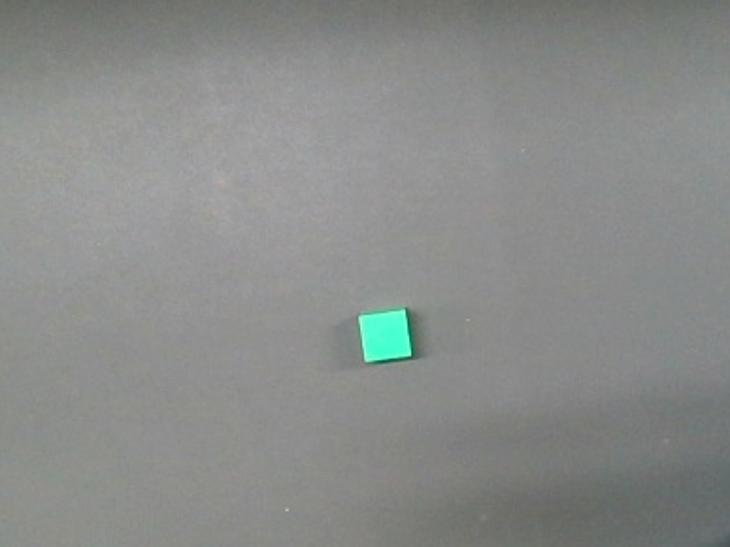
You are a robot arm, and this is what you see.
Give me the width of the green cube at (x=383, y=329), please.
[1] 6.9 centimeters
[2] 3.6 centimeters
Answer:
2
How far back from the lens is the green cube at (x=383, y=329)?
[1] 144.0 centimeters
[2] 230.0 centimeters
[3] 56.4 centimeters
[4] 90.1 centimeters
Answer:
3
